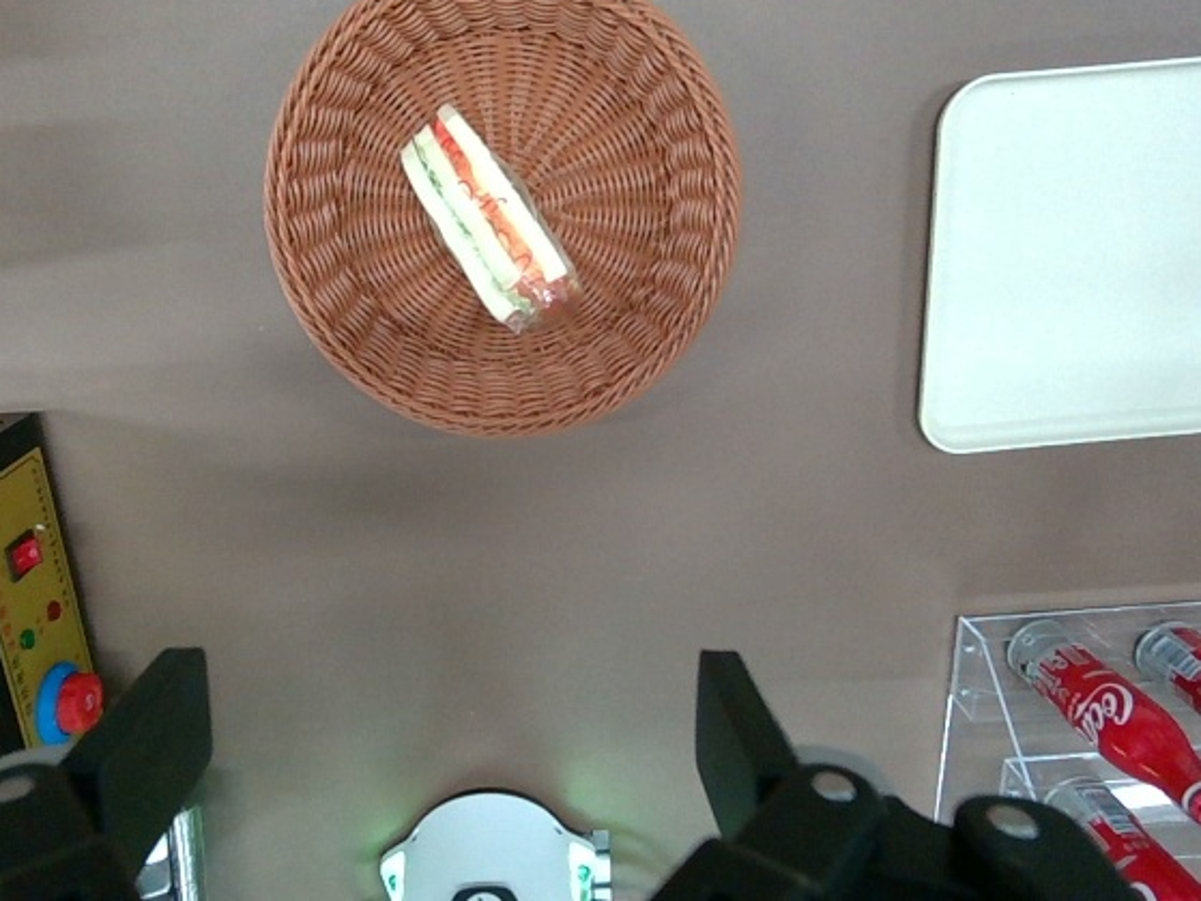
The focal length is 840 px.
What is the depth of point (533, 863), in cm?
65.4
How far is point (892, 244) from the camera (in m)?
0.577
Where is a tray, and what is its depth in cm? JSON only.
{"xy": [1066, 207], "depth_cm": 57.0}
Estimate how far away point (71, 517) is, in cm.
62.7
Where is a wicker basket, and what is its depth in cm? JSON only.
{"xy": [585, 89], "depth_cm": 52.9}
